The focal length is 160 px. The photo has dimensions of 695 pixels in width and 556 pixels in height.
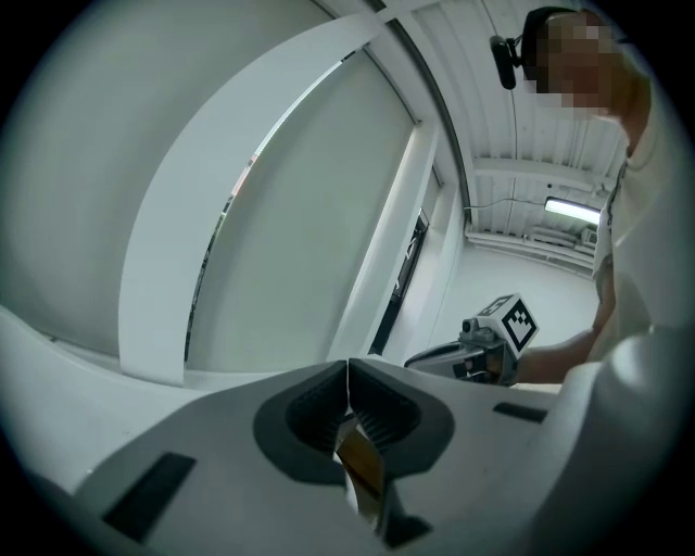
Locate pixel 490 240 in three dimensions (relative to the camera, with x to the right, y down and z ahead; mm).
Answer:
(2302, -627, 2103)

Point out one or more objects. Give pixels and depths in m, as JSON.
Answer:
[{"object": "tall white-framed wall panel", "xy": [293, 218], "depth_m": 0.649}]

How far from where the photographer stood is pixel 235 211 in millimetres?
489

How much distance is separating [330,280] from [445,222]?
1518 millimetres

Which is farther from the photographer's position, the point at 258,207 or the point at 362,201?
the point at 362,201

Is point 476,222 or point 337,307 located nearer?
point 337,307

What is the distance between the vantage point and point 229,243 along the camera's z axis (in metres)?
0.505

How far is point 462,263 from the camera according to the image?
2625 millimetres

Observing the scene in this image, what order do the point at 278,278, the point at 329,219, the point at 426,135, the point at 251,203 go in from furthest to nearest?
the point at 426,135
the point at 329,219
the point at 278,278
the point at 251,203

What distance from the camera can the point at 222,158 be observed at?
30.0 centimetres

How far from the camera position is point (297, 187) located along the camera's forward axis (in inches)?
24.28

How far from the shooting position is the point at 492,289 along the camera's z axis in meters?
2.214

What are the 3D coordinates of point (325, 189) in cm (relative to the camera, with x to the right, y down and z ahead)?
(-10.1, -42.2, 70.7)

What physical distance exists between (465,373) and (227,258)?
0.699m

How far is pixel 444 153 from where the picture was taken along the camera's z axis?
1.290 meters

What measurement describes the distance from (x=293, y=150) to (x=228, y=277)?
1.864ft

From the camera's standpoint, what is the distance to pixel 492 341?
0.528 ft

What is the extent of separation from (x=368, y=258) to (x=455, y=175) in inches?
64.42
